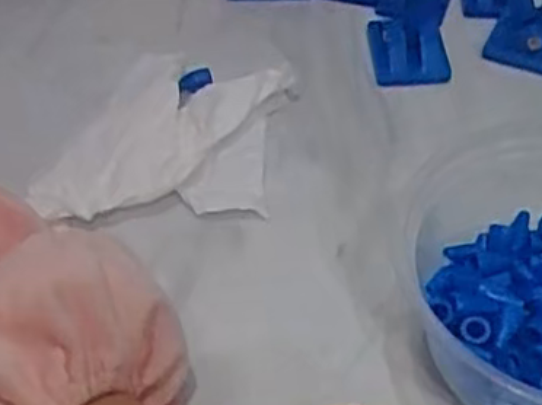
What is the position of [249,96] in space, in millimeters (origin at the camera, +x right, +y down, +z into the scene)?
(-9, -46, 392)

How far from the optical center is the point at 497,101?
0.413 metres

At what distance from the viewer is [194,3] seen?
0.460 m

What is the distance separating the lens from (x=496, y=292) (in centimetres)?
31.1

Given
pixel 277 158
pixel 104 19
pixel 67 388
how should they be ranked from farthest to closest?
pixel 104 19
pixel 277 158
pixel 67 388

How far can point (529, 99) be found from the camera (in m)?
0.411

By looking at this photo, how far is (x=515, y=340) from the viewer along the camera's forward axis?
0.299 m

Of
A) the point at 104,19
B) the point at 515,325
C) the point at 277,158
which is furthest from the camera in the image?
the point at 104,19

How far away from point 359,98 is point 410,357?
0.144 metres

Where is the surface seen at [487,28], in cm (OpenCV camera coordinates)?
(10.4, -8.3, 43.7)

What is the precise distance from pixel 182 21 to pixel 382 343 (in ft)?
0.685

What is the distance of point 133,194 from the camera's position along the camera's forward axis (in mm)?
365

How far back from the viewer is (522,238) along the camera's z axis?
0.327m

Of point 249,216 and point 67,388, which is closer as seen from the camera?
point 67,388

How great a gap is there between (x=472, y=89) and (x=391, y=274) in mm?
119

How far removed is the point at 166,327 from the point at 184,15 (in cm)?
21.5

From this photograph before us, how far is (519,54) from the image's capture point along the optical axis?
423 mm

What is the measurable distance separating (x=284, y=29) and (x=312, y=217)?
0.426ft

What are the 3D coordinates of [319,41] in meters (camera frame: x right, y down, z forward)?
(0.024, -0.080, 0.449)

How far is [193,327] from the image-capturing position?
332 mm

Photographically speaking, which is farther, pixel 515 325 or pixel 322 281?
pixel 322 281

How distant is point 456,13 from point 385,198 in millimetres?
124

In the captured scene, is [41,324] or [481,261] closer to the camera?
[41,324]
